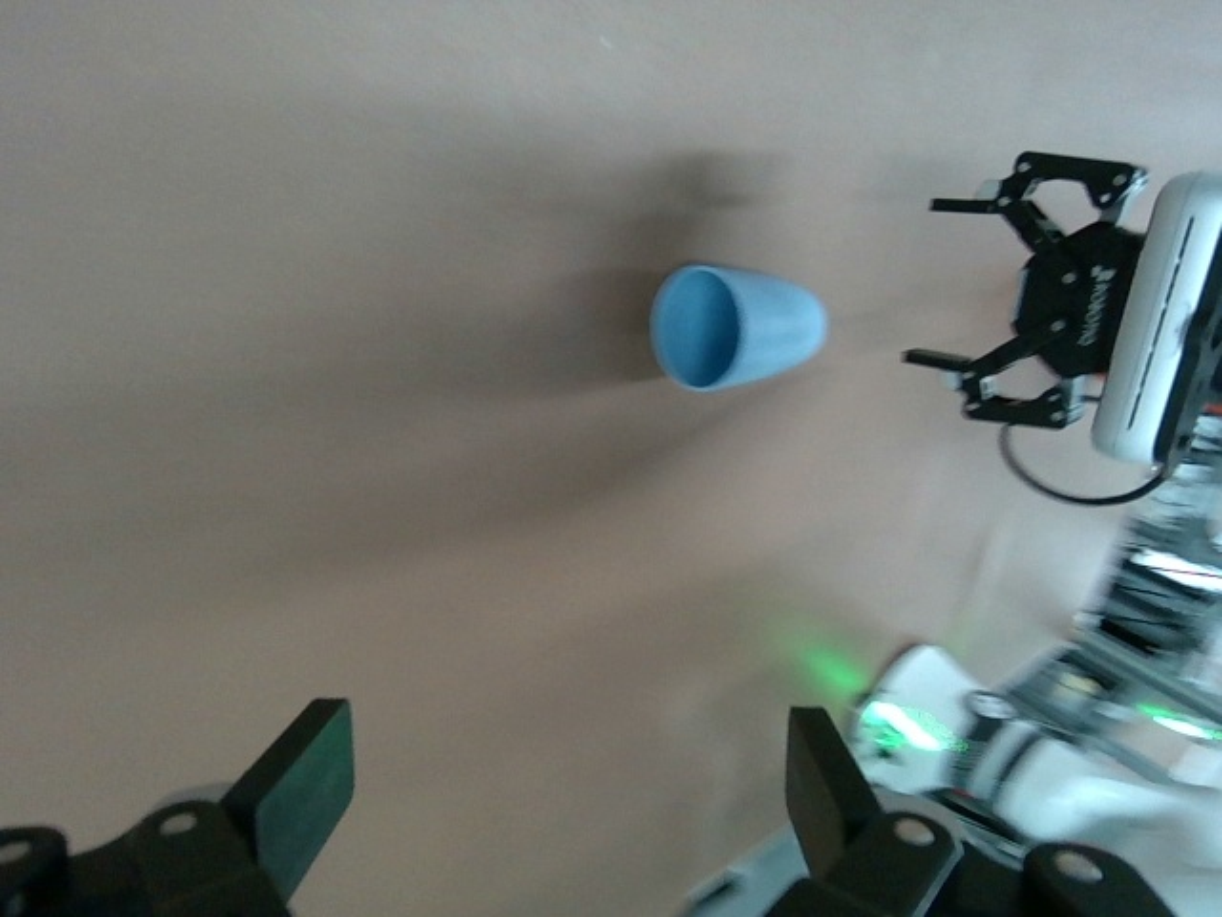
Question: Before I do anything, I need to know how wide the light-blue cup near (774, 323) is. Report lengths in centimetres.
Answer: 7.1 cm

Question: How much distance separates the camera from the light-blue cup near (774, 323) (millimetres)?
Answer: 462 mm

